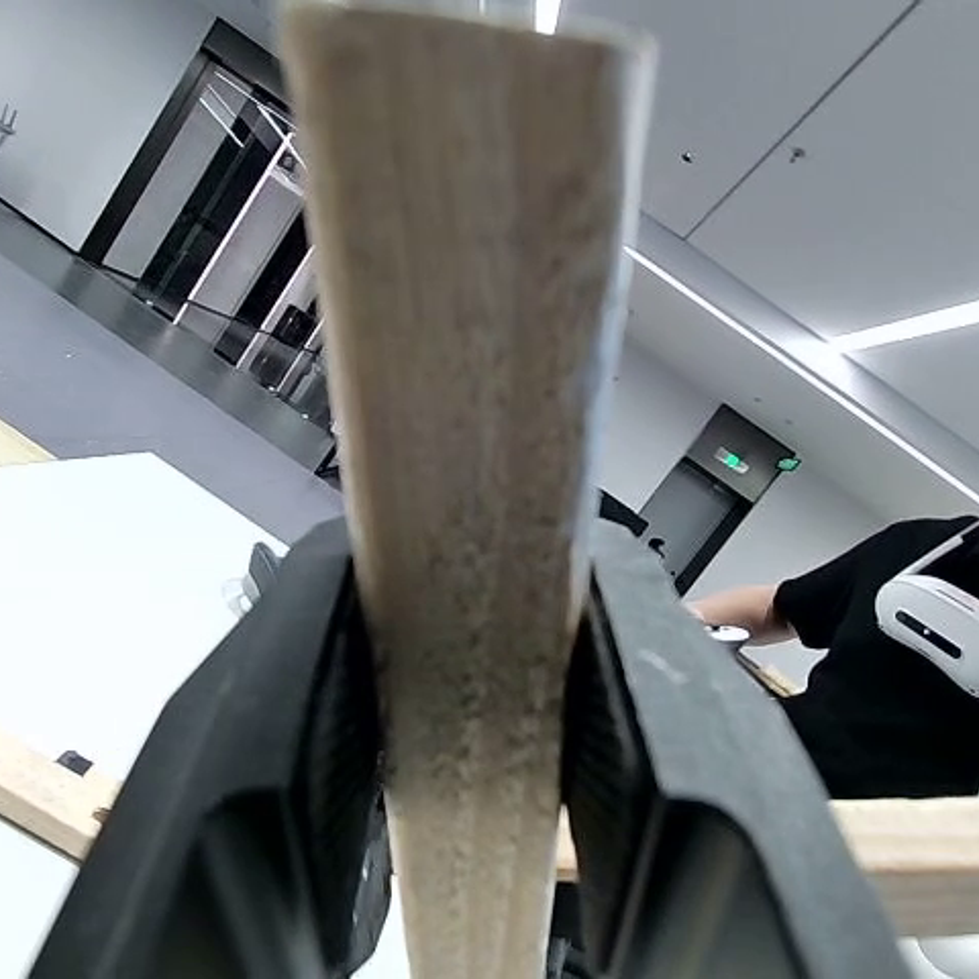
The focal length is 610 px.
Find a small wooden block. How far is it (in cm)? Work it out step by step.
Pixel: (56, 804)
Edges: (5, 818), (41, 754)
Apparent size = sqrt((41 - 5)**2 + (818 - 754)**2) = 73 px
Real size ~ 4.6 cm
Distance = focal length * real size / apparent size = 610 * 4.6 / 73 = 38.4 cm
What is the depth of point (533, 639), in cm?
6.5
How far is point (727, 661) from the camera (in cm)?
6.0
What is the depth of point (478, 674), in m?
0.068
